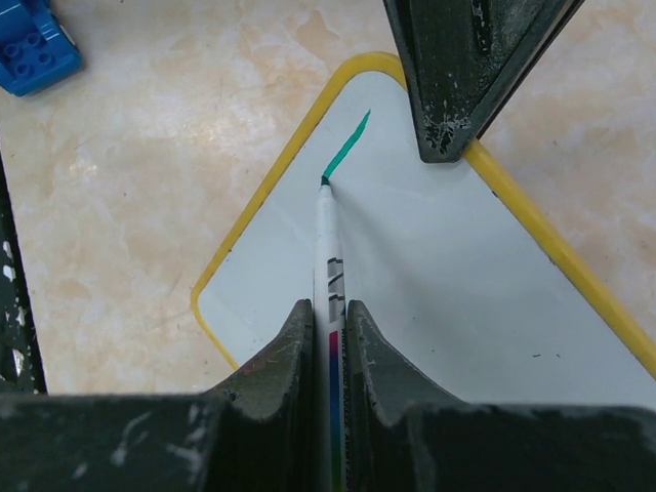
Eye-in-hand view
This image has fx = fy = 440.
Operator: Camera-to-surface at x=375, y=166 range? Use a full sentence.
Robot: The z-distance from the camera to the surface at x=375, y=166 is 163 mm.
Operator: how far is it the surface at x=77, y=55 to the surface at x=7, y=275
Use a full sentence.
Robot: From the surface at x=77, y=55 to the surface at x=7, y=275 it is 162 mm.
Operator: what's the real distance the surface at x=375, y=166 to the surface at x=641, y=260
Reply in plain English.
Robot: Straight-line distance, the surface at x=375, y=166 to the surface at x=641, y=260: 272 mm.
